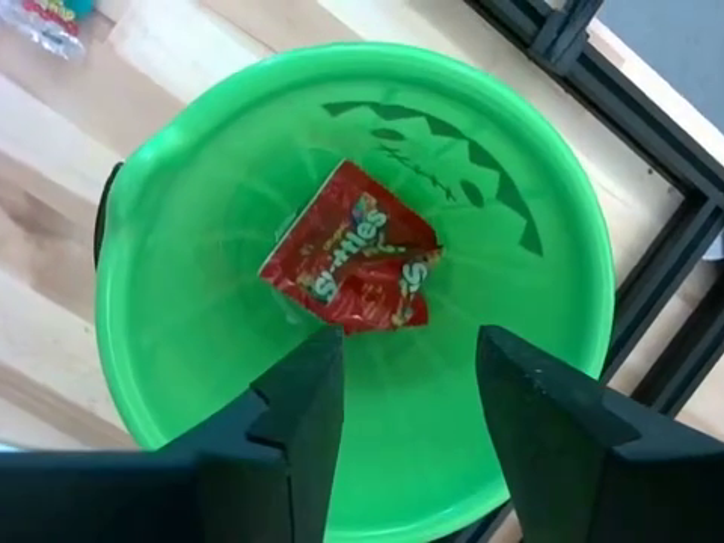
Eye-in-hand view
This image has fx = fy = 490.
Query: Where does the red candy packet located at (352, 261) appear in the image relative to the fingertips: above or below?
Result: The red candy packet located at (352, 261) appears above the fingertips in the image.
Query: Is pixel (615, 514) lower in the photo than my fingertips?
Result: Yes.
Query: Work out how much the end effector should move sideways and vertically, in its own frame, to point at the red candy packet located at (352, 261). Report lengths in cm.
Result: The sideways and vertical offset from the gripper's axis to the red candy packet located at (352, 261) is 2.4 cm left and 3.5 cm down.
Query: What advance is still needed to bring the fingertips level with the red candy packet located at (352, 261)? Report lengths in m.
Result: 0.155 m along the approach axis.
